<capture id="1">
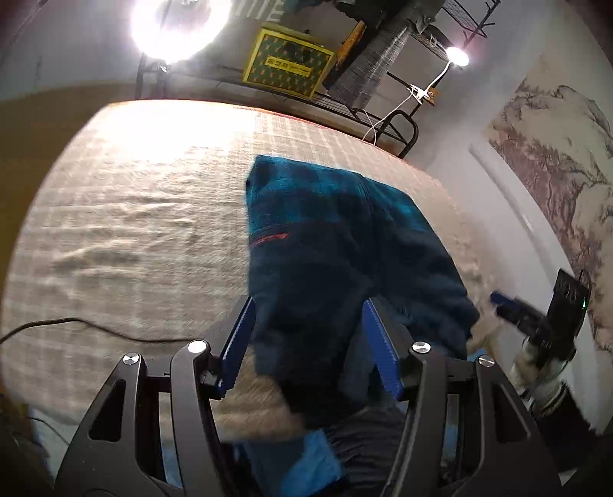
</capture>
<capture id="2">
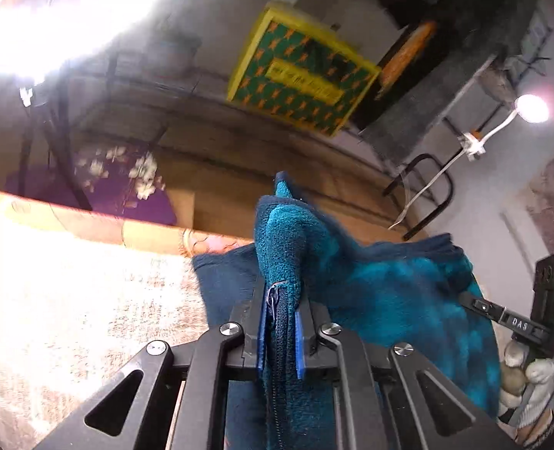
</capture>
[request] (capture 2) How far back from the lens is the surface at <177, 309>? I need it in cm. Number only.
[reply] 16.5
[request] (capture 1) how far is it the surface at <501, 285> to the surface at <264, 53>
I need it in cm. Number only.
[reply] 152.8
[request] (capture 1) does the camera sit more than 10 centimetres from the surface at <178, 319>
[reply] Yes
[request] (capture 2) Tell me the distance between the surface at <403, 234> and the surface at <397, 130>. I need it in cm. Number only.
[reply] 73.6
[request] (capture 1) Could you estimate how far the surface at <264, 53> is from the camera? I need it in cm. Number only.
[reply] 72.5
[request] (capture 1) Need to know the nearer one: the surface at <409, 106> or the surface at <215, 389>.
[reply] surface at <215, 389>
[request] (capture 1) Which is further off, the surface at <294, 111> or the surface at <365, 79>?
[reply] surface at <294, 111>
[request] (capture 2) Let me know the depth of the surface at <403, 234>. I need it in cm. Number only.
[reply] 110.3
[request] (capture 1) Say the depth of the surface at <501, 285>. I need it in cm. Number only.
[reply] 88.7
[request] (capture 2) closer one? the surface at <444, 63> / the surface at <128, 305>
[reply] surface at <128, 305>
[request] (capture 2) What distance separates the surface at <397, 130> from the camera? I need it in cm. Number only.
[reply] 52.1
